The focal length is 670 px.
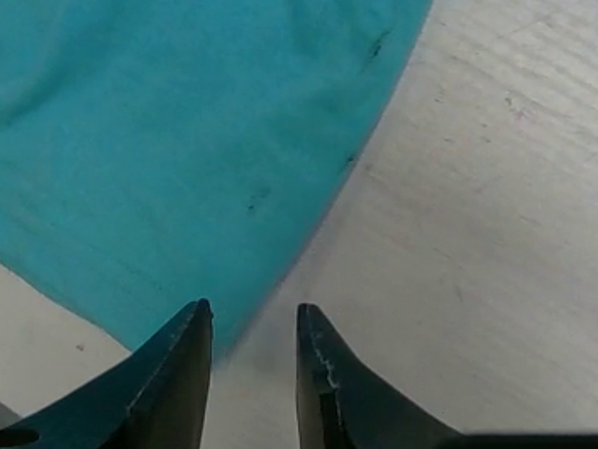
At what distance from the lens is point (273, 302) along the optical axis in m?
0.197

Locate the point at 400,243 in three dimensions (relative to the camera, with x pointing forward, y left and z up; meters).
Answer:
(0.185, -0.028, -0.005)

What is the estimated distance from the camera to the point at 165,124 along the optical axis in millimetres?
194

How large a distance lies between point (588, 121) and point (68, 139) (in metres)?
0.147

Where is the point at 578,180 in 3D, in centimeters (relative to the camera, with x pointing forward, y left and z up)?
(17.1, -7.1, 1.1)

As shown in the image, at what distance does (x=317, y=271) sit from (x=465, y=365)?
0.159ft

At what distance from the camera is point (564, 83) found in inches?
6.70

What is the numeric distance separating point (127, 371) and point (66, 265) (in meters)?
0.112

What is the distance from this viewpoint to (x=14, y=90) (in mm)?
204

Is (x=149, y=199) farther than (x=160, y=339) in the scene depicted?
Yes

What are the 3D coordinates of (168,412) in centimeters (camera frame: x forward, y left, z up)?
(9.5, 1.9, -2.7)

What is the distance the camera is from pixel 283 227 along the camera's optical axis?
18.6 cm

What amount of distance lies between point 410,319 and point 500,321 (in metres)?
0.024

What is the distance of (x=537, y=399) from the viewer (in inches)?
7.03

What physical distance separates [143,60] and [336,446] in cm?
14.9

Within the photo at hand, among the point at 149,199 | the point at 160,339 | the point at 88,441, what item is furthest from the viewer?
the point at 149,199

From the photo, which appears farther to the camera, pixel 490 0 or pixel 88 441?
pixel 490 0

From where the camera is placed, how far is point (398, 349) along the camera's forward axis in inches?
7.41

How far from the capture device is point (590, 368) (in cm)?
17.4

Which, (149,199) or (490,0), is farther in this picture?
(149,199)

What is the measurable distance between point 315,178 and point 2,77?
0.110 m

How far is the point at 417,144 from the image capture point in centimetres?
18.2

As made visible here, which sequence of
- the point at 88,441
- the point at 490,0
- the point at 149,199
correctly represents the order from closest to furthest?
the point at 88,441 < the point at 490,0 < the point at 149,199
